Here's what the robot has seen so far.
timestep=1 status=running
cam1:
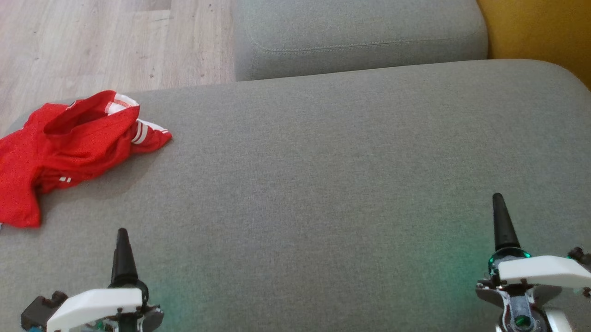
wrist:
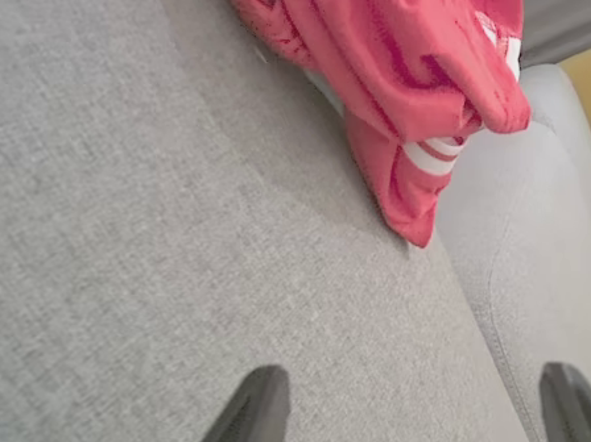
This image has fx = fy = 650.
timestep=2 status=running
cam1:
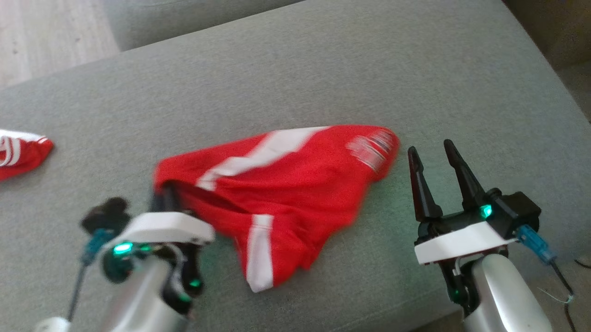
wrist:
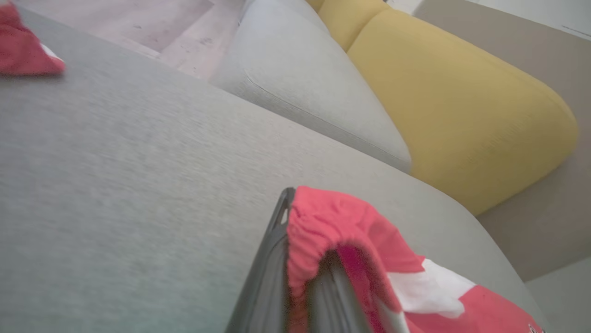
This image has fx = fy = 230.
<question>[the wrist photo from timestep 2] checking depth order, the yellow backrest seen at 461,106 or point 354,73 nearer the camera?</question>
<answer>yellow backrest seen at 461,106</answer>
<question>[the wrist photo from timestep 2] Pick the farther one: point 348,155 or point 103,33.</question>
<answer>point 103,33</answer>
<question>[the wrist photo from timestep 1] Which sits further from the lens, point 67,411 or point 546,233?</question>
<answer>point 546,233</answer>
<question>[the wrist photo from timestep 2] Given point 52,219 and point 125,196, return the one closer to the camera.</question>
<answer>point 52,219</answer>
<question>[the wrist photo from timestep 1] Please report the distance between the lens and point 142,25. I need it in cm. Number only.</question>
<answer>21.2</answer>
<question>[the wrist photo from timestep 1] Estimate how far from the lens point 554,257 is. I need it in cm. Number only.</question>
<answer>85.4</answer>
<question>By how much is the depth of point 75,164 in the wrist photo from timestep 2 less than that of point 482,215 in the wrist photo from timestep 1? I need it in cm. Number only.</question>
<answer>68.9</answer>
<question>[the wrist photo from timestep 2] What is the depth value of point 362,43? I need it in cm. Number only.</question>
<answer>126.7</answer>
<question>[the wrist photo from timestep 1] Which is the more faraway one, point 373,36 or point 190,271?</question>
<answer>point 373,36</answer>
